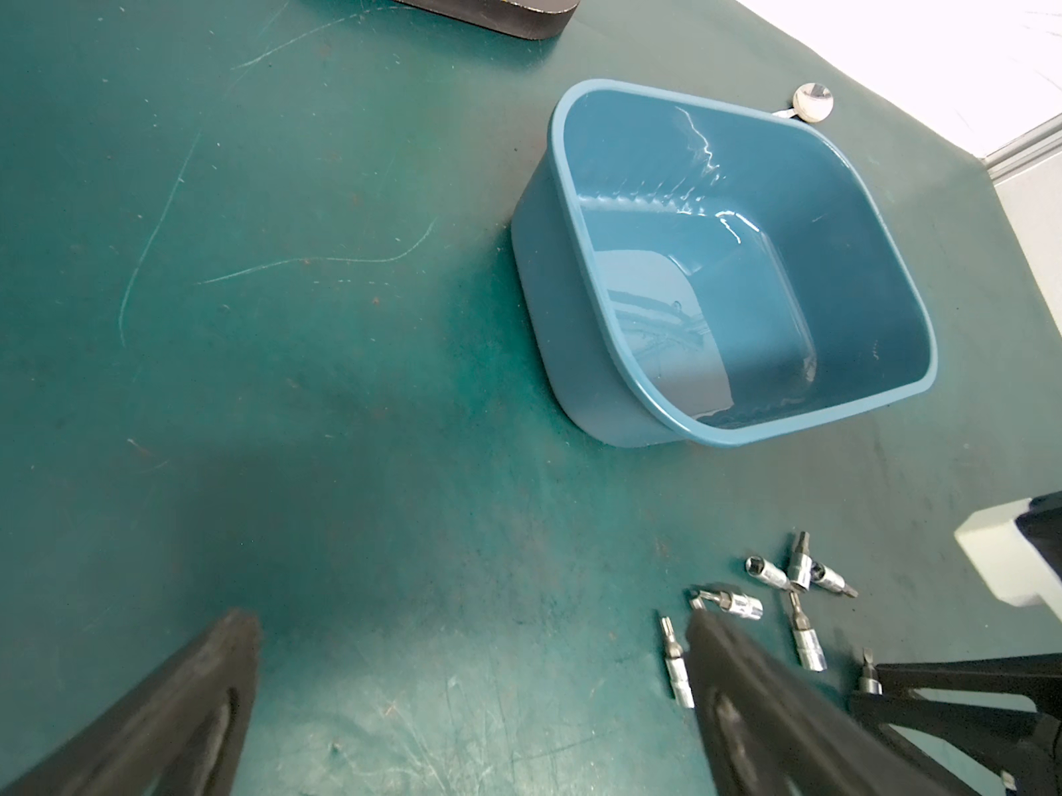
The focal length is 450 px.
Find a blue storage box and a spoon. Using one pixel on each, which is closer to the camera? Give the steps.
Blue storage box: pixel (730, 316), depth ≈ 27.9 cm
Spoon: pixel (814, 101), depth ≈ 41.3 cm
Depths: 27.9 < 41.3
Closer: blue storage box
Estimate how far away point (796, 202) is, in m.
0.296
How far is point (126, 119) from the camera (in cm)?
17.7
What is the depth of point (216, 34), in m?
0.204
